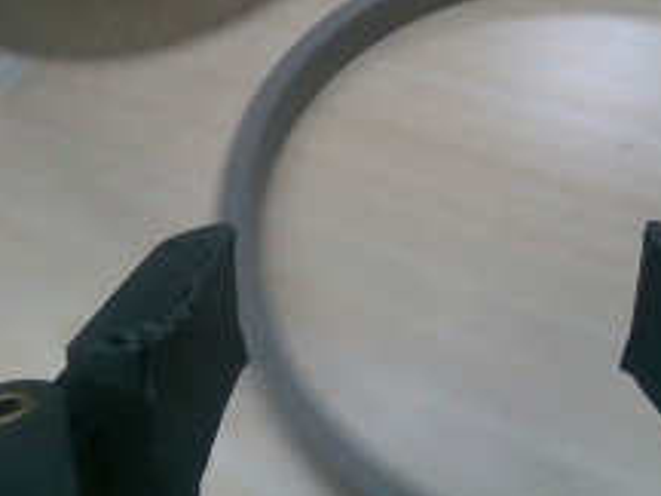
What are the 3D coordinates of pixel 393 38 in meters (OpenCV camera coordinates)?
(0.023, -0.074, 0.231)

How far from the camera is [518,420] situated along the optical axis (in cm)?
15.2

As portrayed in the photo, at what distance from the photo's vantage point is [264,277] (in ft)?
0.612

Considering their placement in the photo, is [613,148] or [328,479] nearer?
[328,479]

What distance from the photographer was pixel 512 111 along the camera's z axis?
8.04 inches

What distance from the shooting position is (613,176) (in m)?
0.185

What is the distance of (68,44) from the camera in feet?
0.810

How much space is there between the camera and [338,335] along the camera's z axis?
0.174m

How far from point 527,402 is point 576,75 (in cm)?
11.2

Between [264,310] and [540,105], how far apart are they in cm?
10.6

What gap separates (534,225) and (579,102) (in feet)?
0.162

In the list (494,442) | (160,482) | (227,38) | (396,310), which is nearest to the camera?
(160,482)

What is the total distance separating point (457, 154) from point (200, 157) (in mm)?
82

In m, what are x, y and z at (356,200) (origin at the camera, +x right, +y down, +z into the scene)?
(0.008, -0.014, 0.196)

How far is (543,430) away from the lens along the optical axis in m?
0.149

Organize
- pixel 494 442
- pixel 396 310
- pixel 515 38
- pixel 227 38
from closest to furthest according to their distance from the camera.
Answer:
1. pixel 494 442
2. pixel 396 310
3. pixel 515 38
4. pixel 227 38

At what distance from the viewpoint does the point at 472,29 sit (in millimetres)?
228

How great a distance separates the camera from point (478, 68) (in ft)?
0.712

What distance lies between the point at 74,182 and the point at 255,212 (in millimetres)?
64

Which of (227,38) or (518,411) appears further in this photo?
(227,38)

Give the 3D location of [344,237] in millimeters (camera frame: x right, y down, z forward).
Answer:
(4, -3, 189)

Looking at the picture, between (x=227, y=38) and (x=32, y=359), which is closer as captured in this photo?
(x=32, y=359)
